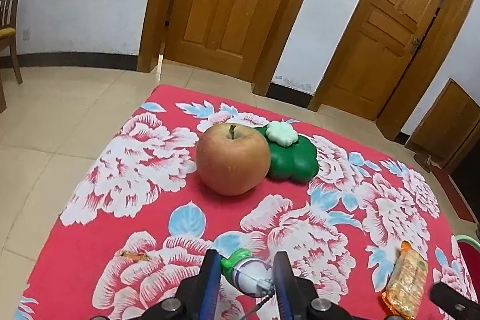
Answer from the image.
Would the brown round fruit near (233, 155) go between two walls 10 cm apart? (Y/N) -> Y
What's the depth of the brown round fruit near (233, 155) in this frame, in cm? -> 20.2 cm
